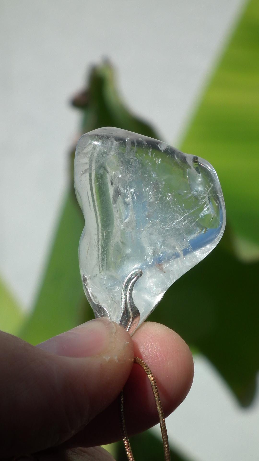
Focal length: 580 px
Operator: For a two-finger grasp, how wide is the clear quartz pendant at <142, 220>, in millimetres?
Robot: It's about 25mm across.
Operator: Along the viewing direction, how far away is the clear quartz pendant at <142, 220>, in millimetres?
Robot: Around 102mm.
